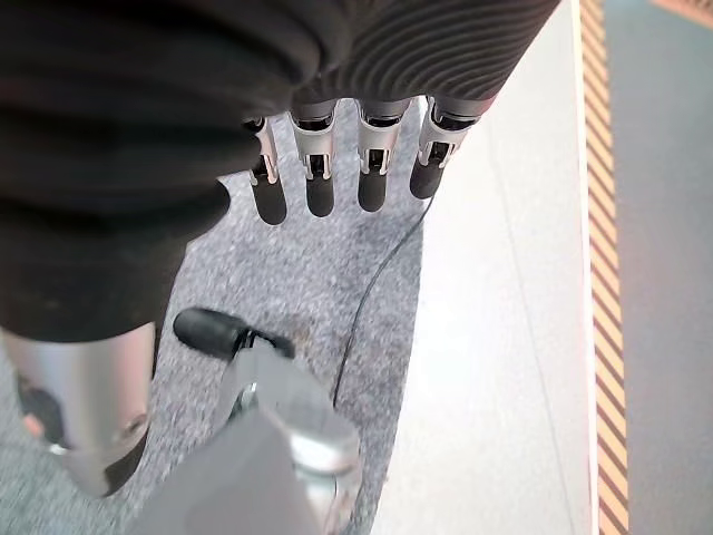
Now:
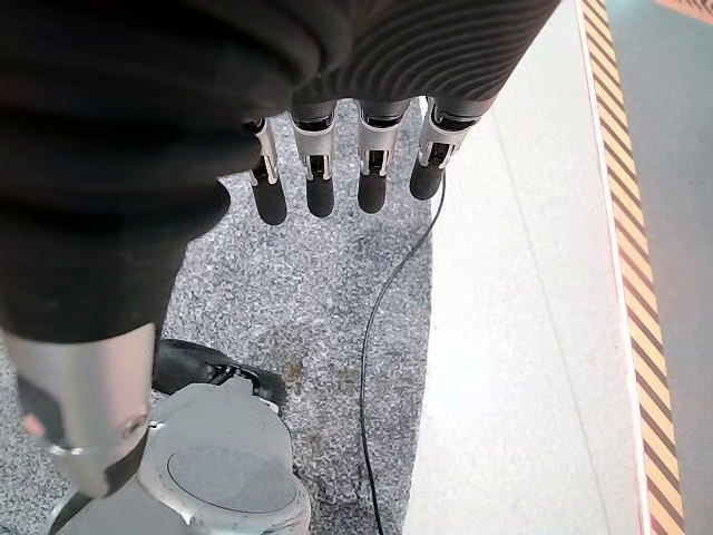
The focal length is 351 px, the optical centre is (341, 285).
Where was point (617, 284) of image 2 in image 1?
[585, 270]
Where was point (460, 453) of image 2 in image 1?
[439, 406]
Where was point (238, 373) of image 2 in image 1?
[258, 336]
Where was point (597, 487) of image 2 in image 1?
[553, 439]
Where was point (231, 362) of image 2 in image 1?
[251, 328]
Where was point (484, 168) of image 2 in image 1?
[473, 163]
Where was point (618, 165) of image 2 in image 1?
[597, 162]
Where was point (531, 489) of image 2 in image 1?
[497, 438]
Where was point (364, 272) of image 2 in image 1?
[364, 254]
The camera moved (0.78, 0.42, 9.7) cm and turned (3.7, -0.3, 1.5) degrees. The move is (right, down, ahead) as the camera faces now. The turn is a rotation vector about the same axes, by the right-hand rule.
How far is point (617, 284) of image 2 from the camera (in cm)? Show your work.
In image 1: (585, 270)
Lens distortion: small
Corrected for the turn = (585, 270) rotated by (-3.7, 0.3, -1.5) degrees = (587, 286)
Parallax in x = 587 - 617 = -30 px
Pixels from centre = 587 - 341 = 246 px
Depth = (focal length * move right - pixels from centre * move ahead) / parallax = (351 * 0.78 - 246 * 9.7) / (-30) = (273.78 - 2386.2) / (-30) = -2112.42 / (-30) = 70.4 cm
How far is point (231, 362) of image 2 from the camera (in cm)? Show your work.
In image 1: (251, 328)
Lens distortion: small
Corrected for the turn = (251, 328) rotated by (-3.7, 0.3, -1.5) degrees = (254, 353)
Parallax in x = 254 - 231 = 23 px
Pixels from centre = 254 - 341 = -87 px
Depth = (focal length * move right - pixels from centre * move ahead) / parallax = (351 * 0.78 - (-87) * 9.7) / 23 = (273.78 - (-843.9)) / 23 = 1117.68 / 23 = 48.6 cm
